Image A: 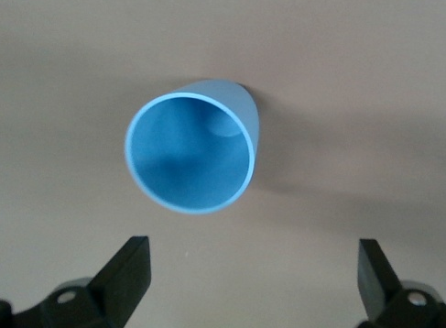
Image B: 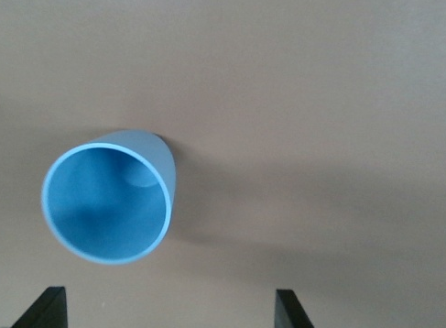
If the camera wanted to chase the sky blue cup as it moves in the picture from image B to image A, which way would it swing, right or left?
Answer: right
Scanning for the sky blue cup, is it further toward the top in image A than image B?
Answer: yes
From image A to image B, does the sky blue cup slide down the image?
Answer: yes
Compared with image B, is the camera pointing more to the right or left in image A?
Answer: left
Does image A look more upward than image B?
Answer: no
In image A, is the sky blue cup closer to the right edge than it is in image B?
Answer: yes
